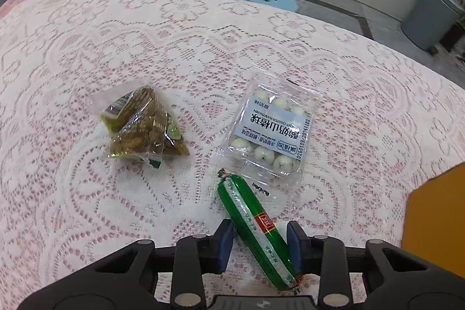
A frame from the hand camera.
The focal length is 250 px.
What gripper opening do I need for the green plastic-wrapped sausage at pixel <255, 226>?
0.021 meters.
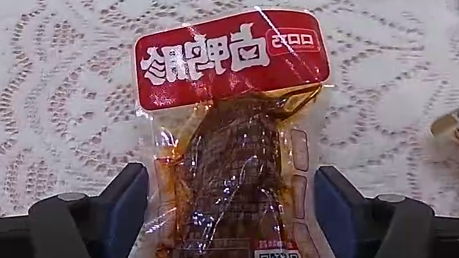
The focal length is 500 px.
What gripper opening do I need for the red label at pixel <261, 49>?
0.027 meters.
